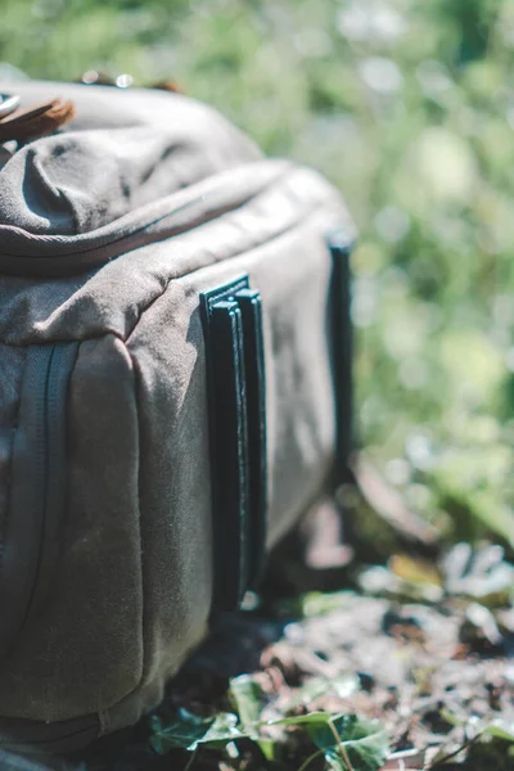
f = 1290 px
Q1. Please estimate how far the green leaf near (194, 731) lies from the point at (165, 441). In centimeters, please.
A1. Just about 13.7 cm.

Q2. Please estimate how far the point at (63, 226) lies from the point at (228, 418). In centimeters, please.
A2. Just about 11.0 cm.

Q3. Which is nearer to us in this shot, the point at (428, 621) or the point at (228, 418)?
A3. That's the point at (228, 418).

Q4. Depth reading at the green leaf near (194, 731), in centimeters?
A4. The camera is 56.8 cm from the green leaf near (194, 731).

